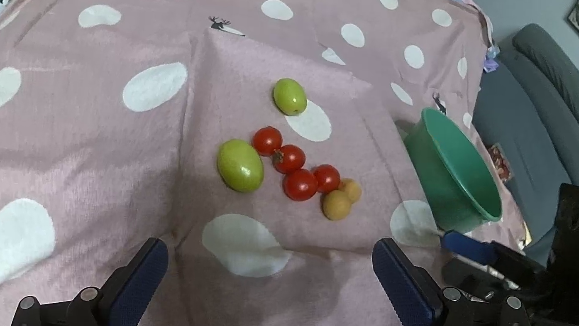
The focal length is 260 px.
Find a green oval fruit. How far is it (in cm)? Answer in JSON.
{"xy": [240, 163], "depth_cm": 19.9}
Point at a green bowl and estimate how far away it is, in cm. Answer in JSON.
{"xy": [459, 185], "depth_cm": 23.4}
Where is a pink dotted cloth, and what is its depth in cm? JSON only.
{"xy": [92, 112], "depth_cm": 19.0}
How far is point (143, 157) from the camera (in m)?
0.17
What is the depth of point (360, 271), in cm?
18.3
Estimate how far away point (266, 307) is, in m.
0.15
